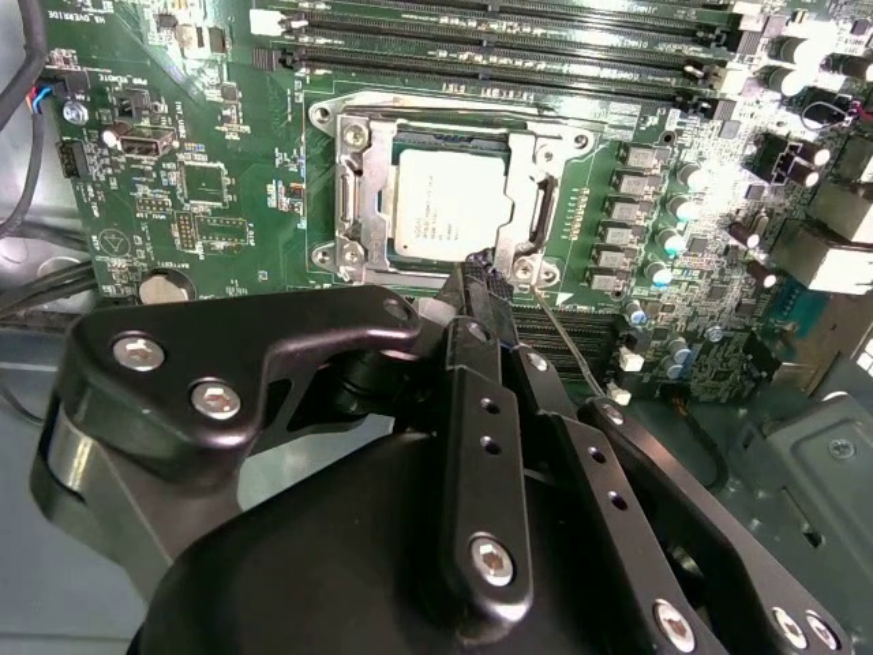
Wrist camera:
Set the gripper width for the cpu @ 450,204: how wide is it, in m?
0.044 metres or so.

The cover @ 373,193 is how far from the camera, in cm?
That's 20.0 centimetres.

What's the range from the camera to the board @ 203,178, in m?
Close to 0.204 metres.

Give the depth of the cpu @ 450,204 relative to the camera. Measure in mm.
I'd estimate 202 millimetres.

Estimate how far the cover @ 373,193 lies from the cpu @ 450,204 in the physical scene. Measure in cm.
About 2.9 centimetres, straight-line.

